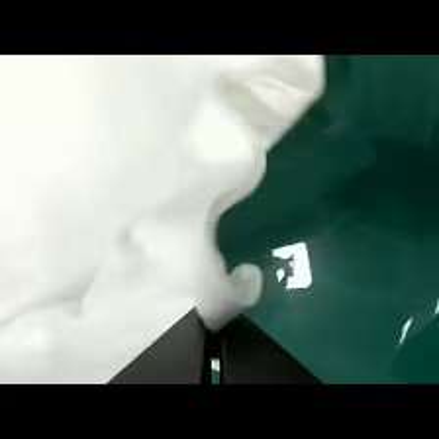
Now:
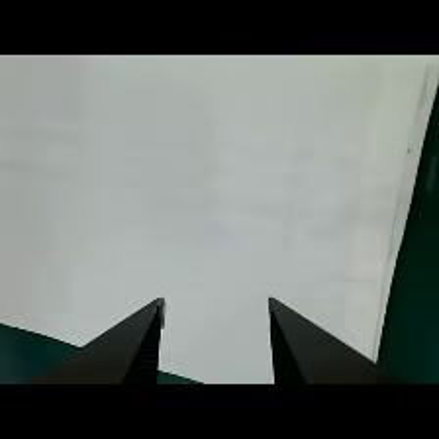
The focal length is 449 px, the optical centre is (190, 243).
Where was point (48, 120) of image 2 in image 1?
out of view
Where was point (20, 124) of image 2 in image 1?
out of view
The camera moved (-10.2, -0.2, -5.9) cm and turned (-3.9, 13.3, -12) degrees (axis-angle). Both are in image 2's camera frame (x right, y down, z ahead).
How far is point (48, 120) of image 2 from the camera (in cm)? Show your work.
In image 1: out of view, so can't triangulate
Depth ≈ 33.0 cm
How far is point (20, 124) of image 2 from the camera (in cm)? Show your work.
In image 1: out of view, so can't triangulate
Depth ≈ 33.7 cm
